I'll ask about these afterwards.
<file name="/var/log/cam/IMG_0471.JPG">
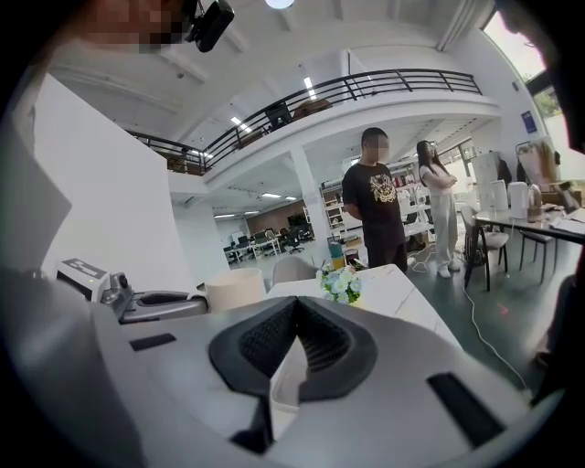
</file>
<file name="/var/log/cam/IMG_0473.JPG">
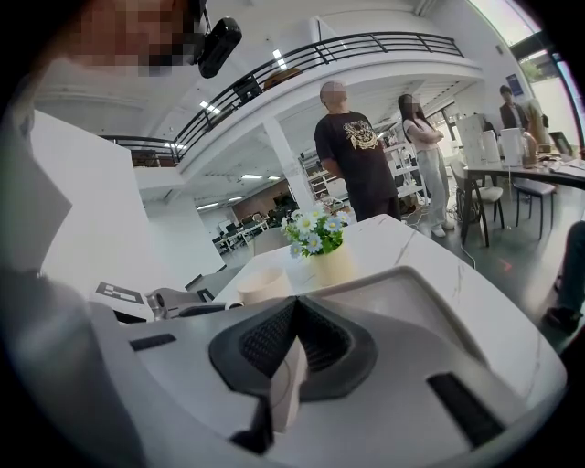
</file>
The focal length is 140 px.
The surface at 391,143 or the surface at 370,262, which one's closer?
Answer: surface at 370,262
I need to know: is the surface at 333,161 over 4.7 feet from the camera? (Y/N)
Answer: N
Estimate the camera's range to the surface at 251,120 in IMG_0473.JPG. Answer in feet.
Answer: 6.6
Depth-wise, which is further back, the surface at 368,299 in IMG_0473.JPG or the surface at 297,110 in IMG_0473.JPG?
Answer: surface at 297,110 in IMG_0473.JPG
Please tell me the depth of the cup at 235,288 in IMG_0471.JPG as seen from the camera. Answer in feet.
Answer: 0.5
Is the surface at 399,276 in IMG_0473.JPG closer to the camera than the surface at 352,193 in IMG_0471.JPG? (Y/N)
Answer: Y
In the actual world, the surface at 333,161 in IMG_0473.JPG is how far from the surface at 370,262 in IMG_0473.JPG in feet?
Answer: 2.5
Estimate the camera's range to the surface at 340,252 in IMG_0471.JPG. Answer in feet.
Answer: 7.3
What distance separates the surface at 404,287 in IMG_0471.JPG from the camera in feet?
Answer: 1.4
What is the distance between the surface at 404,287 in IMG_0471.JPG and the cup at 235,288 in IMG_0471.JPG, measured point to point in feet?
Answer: 1.9
